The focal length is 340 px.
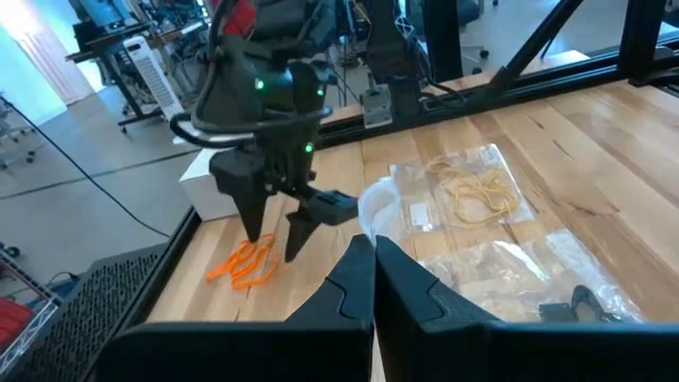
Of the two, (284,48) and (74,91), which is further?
(74,91)

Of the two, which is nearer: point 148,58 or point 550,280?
point 550,280

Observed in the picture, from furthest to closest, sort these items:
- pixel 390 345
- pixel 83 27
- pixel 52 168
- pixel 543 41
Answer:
pixel 52 168 → pixel 83 27 → pixel 543 41 → pixel 390 345

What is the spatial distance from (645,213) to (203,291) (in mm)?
489

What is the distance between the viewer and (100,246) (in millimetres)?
2037

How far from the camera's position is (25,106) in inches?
158.60

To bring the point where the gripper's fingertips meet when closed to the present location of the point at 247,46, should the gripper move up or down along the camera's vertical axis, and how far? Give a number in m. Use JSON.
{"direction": "up", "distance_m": 0.137}

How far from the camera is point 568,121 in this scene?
499 millimetres

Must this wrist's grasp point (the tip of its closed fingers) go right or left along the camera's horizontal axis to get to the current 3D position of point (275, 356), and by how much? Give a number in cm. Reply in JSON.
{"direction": "left", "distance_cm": 1.7}

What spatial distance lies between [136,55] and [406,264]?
3422 millimetres

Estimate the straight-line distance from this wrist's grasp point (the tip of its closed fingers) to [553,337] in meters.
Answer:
0.076

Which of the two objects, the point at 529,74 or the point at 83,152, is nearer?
the point at 529,74

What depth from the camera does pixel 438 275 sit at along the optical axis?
0.346m

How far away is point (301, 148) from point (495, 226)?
0.226 metres

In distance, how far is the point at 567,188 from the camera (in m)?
0.392

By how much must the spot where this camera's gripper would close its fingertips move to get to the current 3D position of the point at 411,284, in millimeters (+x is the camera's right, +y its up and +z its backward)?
(4, 0, 37)

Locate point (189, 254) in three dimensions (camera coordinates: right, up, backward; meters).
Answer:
(-0.219, -0.086, -0.490)

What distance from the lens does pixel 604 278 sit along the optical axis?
0.288 m

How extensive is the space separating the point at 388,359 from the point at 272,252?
377 mm

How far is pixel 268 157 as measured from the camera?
31.9 centimetres

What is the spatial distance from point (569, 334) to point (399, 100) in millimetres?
594

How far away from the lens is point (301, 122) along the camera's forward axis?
0.322 m

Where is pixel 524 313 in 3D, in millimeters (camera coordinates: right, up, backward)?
(154, -101, -288)

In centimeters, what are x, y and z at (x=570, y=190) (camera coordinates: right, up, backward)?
(26.0, 0.4, -38.9)

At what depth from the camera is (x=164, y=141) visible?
328.9cm

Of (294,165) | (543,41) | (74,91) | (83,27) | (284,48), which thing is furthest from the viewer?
(74,91)

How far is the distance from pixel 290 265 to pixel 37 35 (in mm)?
5375
